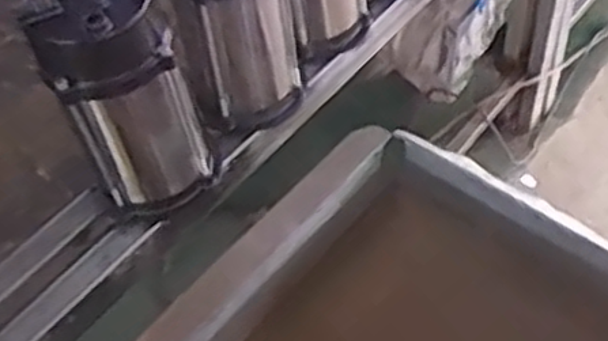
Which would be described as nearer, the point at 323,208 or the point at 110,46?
the point at 110,46

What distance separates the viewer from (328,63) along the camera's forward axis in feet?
3.529

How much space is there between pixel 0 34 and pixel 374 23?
46.5cm

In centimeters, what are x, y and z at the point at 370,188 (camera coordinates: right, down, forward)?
(8.0, 2.1, 100.8)

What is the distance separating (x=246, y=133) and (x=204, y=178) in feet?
0.289

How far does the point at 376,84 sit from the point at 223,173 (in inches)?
44.87

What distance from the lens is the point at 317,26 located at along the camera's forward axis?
3.415ft

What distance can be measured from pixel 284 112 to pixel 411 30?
0.990 metres

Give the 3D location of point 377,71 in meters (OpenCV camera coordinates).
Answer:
(0.180, -0.242, 2.066)

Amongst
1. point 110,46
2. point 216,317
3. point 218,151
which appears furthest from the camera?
point 218,151

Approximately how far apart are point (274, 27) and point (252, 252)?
0.240 metres

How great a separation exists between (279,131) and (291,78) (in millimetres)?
75

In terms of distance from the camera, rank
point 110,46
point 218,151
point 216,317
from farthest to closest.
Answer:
1. point 218,151
2. point 216,317
3. point 110,46

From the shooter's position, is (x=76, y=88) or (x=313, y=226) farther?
(x=313, y=226)

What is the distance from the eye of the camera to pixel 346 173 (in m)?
0.954

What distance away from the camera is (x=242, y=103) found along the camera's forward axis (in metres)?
0.975

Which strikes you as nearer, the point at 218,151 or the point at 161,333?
the point at 161,333

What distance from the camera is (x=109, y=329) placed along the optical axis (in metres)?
0.942

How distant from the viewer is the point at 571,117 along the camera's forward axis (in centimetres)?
198.4

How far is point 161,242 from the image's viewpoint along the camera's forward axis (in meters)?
0.944

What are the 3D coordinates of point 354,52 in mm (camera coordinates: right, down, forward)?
(65, -151, 1091)

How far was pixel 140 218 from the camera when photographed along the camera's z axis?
920 mm

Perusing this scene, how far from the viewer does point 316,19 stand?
103.4cm
